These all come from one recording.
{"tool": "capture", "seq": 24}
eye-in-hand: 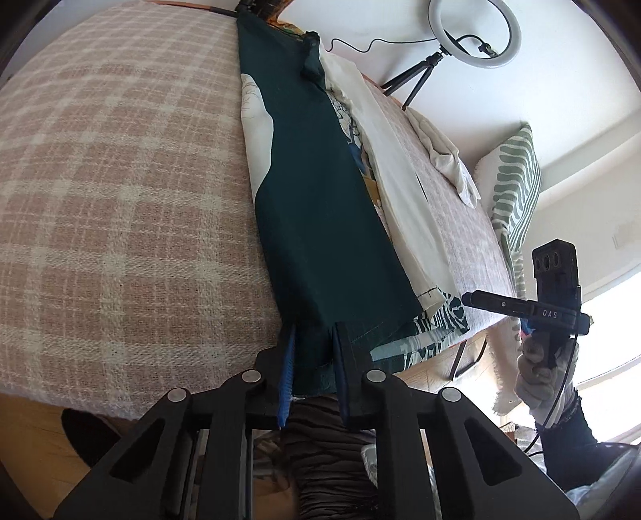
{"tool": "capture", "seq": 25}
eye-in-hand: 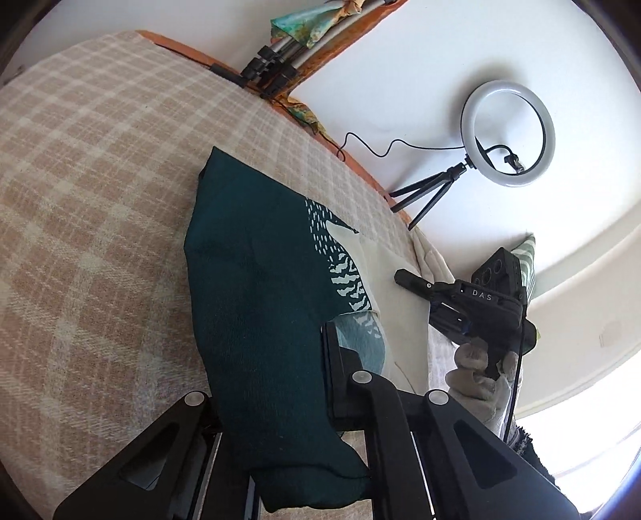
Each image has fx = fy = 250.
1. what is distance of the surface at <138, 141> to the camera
About 13.3 cm.
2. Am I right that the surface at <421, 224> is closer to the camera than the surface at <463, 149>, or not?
No.
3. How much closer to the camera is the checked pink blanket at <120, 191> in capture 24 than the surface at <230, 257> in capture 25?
4.3 cm.
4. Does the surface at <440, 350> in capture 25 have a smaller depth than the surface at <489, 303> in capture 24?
No.
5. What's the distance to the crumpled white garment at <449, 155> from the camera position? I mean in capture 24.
About 40.8 cm.
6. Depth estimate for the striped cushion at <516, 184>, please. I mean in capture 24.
About 68.5 cm.
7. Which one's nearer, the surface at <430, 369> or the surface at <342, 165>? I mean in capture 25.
The surface at <430, 369>.
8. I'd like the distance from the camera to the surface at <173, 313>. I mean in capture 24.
About 9.4 cm.
